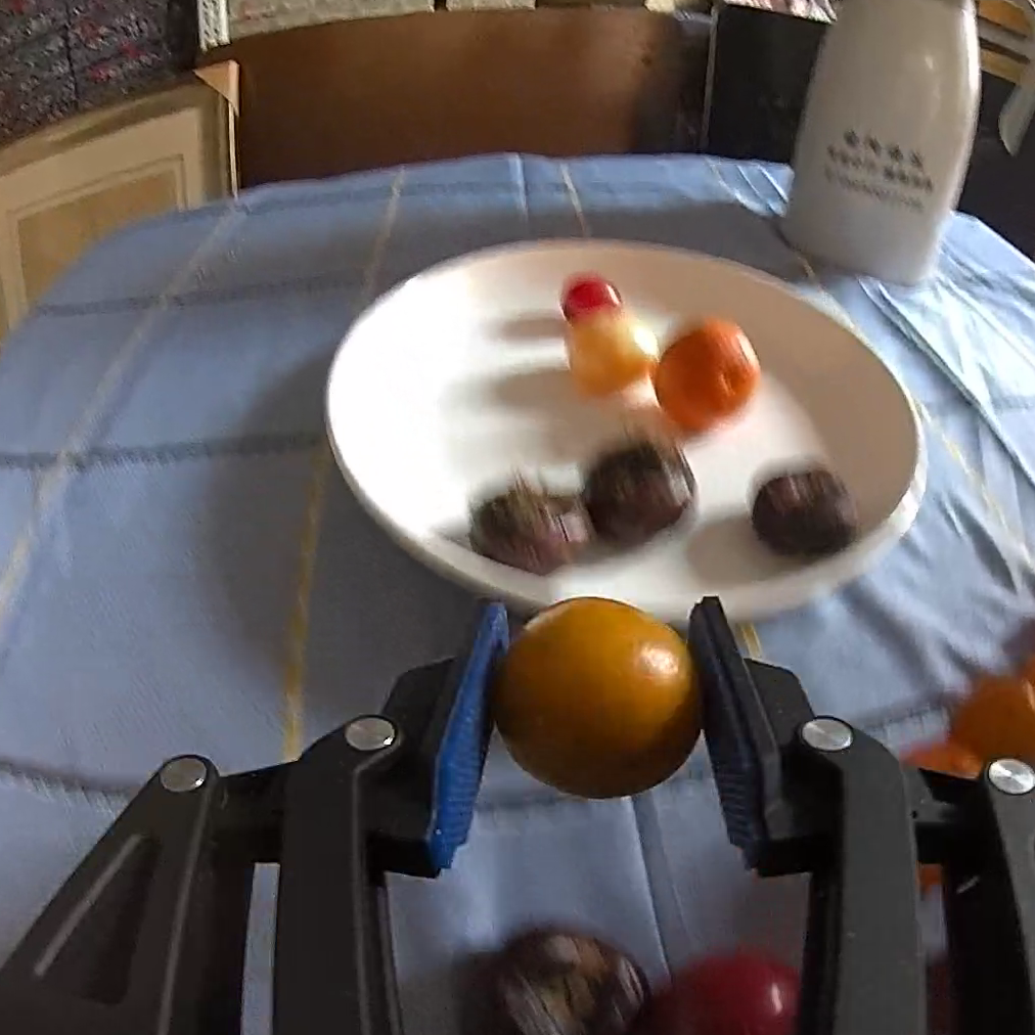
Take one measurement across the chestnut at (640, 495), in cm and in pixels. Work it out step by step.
Actual size ≈ 3.3 cm
Edges: (619, 446), (657, 533)
Size in pixels = √((657 − 619)² + (533 − 446)²) = 95 px
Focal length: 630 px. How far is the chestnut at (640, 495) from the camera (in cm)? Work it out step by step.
Distance from the camera = focal length × actual size ÷ size in pixels = 630 × 3.3 ÷ 95 = 21.9 cm
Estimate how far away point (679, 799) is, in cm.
16.7
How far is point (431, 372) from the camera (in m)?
0.29
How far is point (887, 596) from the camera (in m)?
0.23
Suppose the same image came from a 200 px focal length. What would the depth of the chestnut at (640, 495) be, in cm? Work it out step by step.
Distance from the camera = focal length × actual size ÷ size in pixels = 200 × 3.3 ÷ 95 = 6.9 cm
